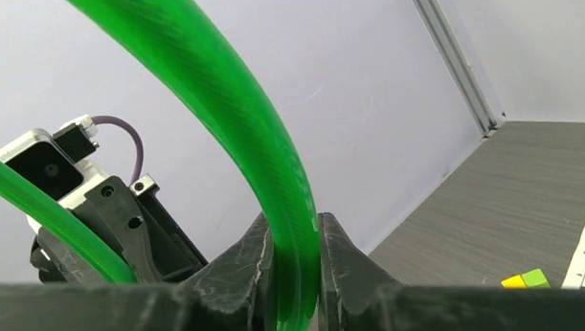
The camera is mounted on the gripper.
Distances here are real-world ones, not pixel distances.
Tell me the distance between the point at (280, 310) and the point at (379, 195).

about 30.7 in

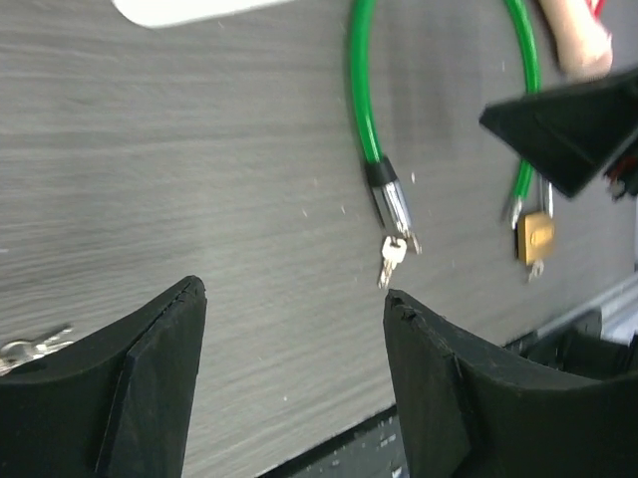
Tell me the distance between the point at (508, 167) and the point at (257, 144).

about 11.7 in

